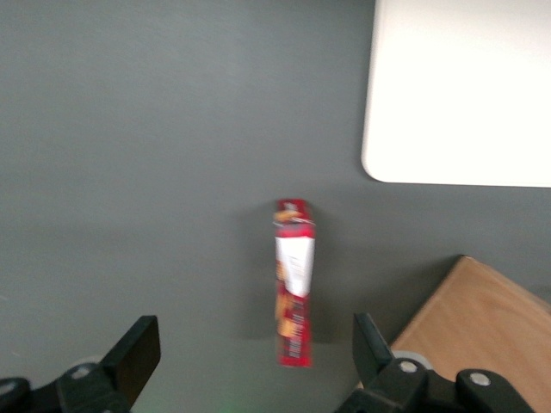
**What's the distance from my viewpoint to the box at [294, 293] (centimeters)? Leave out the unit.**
41.0

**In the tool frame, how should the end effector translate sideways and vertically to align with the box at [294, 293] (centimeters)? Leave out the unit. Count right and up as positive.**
(+3.4, -8.9)

